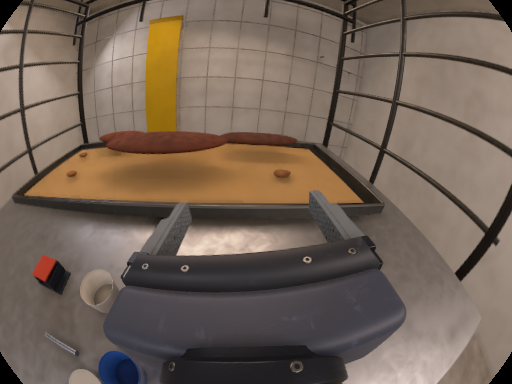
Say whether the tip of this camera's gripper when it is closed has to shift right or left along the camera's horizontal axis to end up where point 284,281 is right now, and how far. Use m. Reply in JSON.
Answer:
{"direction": "right", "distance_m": 0.017}

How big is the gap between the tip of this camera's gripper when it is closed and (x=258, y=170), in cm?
75.8

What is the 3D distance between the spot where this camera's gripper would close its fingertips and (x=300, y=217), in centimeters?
50.5

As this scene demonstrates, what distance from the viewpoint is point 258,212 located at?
23.44 inches

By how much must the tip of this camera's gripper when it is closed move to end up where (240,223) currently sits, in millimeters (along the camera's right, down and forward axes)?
(-44, 90, 426)

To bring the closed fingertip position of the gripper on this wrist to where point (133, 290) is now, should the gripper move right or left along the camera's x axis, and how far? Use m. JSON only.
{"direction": "left", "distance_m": 0.042}

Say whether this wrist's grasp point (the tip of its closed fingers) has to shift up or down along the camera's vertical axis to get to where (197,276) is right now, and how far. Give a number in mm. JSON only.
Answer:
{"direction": "down", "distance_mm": 20}

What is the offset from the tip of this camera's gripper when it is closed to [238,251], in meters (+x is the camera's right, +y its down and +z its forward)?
(-0.042, 0.153, 0.324)

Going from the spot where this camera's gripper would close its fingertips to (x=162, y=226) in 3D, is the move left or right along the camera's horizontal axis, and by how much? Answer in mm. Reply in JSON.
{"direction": "left", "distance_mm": 62}

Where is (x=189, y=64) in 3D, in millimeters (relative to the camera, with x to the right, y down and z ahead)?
(-968, -1856, 2073)

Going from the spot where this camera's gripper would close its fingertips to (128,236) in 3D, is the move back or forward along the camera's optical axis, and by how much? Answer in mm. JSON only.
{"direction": "forward", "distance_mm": 300}

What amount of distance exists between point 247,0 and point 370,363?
3493mm

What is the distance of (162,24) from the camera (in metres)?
1.546

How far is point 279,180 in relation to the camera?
84.1 centimetres

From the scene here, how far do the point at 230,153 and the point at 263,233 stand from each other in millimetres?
665

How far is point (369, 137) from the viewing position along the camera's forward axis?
245.5 cm

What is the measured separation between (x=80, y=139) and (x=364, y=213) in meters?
4.178

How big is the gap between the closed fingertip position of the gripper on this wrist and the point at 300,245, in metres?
0.419

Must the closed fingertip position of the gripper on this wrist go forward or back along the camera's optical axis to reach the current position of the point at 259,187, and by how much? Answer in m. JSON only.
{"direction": "forward", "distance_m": 0.603}

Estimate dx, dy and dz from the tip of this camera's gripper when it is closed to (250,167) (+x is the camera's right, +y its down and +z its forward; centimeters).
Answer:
(-2.2, -13.9, 77.0)
